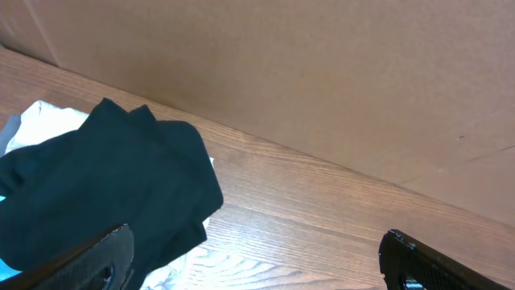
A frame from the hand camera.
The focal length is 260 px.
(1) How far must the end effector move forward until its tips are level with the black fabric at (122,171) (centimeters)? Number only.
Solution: 17.1
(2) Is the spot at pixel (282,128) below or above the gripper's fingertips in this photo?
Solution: above
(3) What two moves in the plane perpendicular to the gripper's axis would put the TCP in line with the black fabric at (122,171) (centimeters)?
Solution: left by 14.8, then down by 7.8
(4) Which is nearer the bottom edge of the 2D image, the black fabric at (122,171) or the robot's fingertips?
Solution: the robot's fingertips
